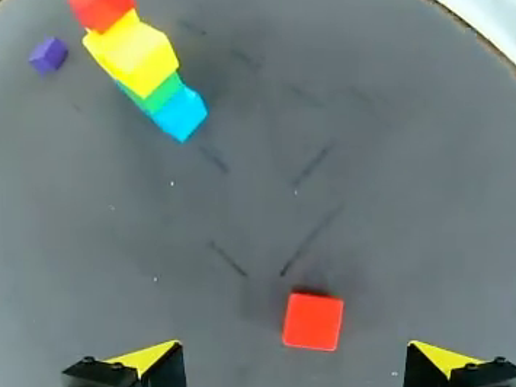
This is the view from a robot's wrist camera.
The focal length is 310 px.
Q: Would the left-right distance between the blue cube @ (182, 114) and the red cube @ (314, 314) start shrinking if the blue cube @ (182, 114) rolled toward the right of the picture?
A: Yes
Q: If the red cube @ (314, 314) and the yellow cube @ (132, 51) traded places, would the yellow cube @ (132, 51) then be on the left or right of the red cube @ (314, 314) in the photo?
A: Right
